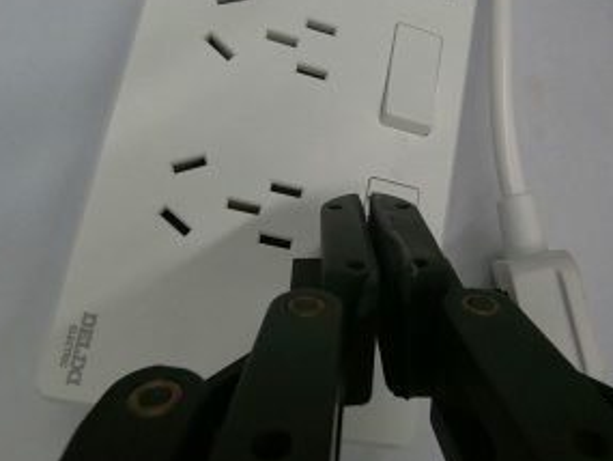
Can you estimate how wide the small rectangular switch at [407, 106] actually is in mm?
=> 13 mm
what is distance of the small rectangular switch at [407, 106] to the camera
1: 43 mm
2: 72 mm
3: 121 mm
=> 3
